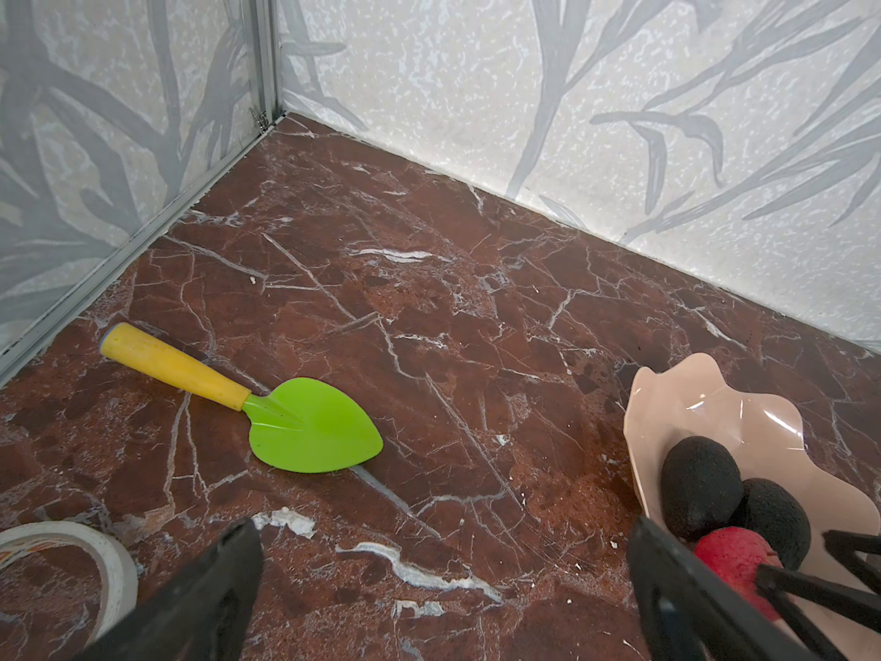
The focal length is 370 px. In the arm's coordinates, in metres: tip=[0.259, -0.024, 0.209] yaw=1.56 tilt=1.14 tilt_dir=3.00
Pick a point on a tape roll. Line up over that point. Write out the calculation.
Tape roll: at (31, 572)
Where the gripper would land: (353, 599)
Error right in the picture ≈ -0.186 m
Error up in the picture ≈ 0.011 m
Picture right, in the arm's axes = (cos(yaw), sin(yaw)) = (cos(1.56), sin(1.56)) = (0.011, 1.000)
Picture up, in the arm's axes = (-sin(yaw), cos(yaw)) = (-1.000, 0.011)
Move = error right * picture right + error up * picture up = -0.186 * (0.011, 1.000) + 0.011 * (-1.000, 0.011) = (-0.013, -0.186) m
Goal = tip + move = (0.259, -0.024) + (-0.013, -0.186) = (0.246, -0.210) m
Length of the move = sqrt((-0.013)^2 + (-0.186)^2) = 0.186 m
Already lined up (within 0.02 m)? 0.186 >= 0.02, so no
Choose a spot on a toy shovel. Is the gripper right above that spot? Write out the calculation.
Toy shovel: at (310, 426)
Where the gripper would land: (353, 599)
Error right in the picture ≈ -0.049 m
Error up in the picture ≈ 0.108 m
Picture right, in the arm's axes = (cos(yaw), sin(yaw)) = (cos(1.56), sin(1.56)) = (0.011, 1.000)
Picture up, in the arm's axes = (-sin(yaw), cos(yaw)) = (-1.000, 0.011)
Move = error right * picture right + error up * picture up = -0.049 * (0.011, 1.000) + 0.108 * (-1.000, 0.011) = (-0.109, -0.048) m
Goal = tip + move = (0.259, -0.024) + (-0.109, -0.048) = (0.150, -0.072) m
Length of the move = sqrt((-0.109)^2 + (-0.048)^2) = 0.119 m
Lined up (within 0.02 m)? 0.119 >= 0.02, so no
